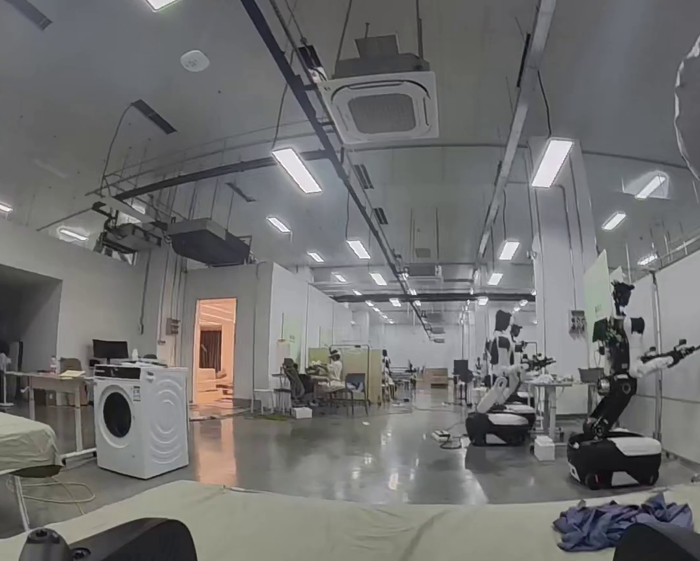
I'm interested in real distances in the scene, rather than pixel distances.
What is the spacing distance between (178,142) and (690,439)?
29.688ft

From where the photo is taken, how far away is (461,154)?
715.5 centimetres

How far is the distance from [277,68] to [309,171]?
1893 millimetres

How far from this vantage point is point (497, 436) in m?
3.63

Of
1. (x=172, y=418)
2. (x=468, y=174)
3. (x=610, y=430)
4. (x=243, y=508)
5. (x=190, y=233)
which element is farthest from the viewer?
(x=468, y=174)

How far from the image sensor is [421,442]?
13.506ft

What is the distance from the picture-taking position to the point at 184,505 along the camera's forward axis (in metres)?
0.86

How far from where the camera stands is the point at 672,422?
2269 millimetres

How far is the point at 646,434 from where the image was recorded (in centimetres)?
268.3

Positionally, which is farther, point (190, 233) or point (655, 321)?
point (190, 233)

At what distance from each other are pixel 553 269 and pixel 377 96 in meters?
4.53

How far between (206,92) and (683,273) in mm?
6952

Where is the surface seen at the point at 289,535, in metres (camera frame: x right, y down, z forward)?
(-0.164, 0.578, 0.716)

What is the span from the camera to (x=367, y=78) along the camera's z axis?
3069 millimetres

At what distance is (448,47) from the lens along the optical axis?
4632mm

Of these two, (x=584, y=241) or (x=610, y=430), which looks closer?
(x=610, y=430)

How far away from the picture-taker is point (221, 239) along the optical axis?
7.13 meters

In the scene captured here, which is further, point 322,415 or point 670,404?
point 322,415

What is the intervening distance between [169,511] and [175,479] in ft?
6.48

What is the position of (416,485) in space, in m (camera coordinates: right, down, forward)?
(0.479, 1.572, 2.511)

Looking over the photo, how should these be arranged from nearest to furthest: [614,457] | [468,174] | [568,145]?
[614,457] < [568,145] < [468,174]

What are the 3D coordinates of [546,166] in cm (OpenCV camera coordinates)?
(250.8, -161.6, 432.9)

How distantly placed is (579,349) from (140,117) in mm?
8879
